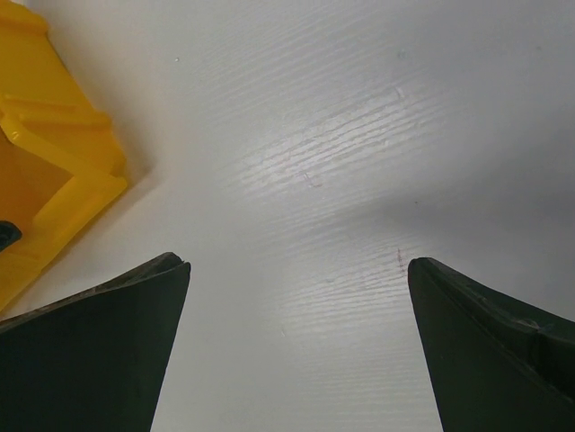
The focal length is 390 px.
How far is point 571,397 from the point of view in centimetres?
5.8

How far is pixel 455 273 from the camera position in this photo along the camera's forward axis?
116 millimetres

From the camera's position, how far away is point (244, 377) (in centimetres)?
28.6

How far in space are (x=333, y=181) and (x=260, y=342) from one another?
12.6 cm

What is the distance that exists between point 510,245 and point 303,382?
6.32 inches

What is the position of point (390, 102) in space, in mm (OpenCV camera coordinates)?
(57, -62, 210)

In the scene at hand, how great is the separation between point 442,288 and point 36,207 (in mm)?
333

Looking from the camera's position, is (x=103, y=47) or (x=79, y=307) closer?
(x=79, y=307)

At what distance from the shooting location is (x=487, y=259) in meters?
0.205

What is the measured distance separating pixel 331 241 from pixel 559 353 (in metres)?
0.179

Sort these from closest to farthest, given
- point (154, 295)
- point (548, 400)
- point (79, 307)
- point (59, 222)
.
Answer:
point (548, 400)
point (79, 307)
point (154, 295)
point (59, 222)

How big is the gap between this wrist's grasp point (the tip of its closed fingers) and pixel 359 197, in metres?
0.091

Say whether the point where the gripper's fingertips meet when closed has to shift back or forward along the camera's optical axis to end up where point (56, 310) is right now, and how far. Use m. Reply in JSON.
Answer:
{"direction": "back", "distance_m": 0.063}

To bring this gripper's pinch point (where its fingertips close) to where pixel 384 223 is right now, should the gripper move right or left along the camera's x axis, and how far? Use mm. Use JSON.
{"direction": "right", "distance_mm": 53}

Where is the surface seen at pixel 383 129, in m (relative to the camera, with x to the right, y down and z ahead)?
(0.054, -0.049, 0.215)

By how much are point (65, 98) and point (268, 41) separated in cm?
14.7

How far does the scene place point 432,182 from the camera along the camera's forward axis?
20.9 centimetres

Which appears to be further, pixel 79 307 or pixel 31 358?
pixel 79 307

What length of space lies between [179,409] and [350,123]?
0.865 feet

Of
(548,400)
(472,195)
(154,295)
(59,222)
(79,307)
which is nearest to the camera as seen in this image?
(548,400)

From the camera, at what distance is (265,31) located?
9.11 inches

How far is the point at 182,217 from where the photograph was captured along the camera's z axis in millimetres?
281

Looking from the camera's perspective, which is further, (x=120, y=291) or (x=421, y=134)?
(x=421, y=134)

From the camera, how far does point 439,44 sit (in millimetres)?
195

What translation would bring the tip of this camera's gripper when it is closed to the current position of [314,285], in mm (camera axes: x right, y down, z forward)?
(14, 27, 100)

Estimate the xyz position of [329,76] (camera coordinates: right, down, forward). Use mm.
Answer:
(24, -80, 221)

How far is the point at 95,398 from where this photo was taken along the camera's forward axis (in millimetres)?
86
